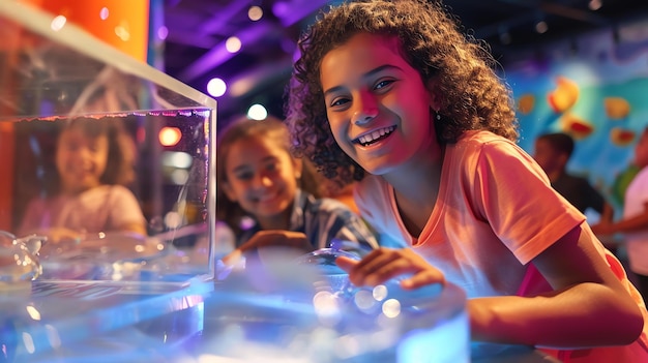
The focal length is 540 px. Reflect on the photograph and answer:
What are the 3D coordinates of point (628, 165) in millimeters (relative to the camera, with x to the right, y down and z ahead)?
(1967, -100, 3461)

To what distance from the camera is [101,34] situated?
96 centimetres

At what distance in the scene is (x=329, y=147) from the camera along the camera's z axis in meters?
1.00

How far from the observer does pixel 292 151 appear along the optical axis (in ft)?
3.67

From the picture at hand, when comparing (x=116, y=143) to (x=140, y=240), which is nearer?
(x=140, y=240)

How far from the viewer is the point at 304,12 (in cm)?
346

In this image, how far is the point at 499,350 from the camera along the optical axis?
0.48 metres

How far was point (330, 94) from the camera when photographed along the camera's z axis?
770mm

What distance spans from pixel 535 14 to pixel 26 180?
11.1 ft

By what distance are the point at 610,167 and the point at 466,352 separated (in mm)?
3574

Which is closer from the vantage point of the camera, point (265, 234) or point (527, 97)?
point (265, 234)

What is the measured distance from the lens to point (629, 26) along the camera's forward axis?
3447mm

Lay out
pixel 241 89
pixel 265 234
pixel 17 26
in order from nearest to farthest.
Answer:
pixel 17 26 < pixel 265 234 < pixel 241 89

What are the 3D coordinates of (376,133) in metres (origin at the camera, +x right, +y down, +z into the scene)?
(0.07, -0.07, 0.74)

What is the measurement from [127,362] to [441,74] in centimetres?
62

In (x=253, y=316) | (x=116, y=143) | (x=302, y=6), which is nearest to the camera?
(x=253, y=316)

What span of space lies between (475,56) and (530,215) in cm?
41

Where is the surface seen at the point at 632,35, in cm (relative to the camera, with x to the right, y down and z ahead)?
(198, -93, 343)

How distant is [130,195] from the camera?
1221 millimetres

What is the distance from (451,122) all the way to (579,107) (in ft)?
10.6

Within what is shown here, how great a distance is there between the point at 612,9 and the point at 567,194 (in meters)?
1.84

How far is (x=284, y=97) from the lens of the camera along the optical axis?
1137 millimetres

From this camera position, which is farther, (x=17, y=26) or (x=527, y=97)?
(x=527, y=97)
